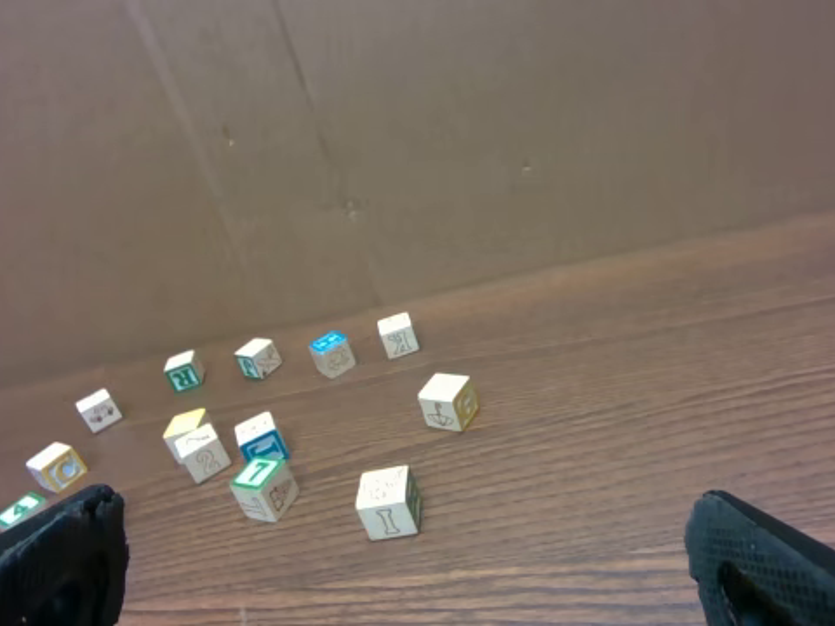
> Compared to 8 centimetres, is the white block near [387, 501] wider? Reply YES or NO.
NO
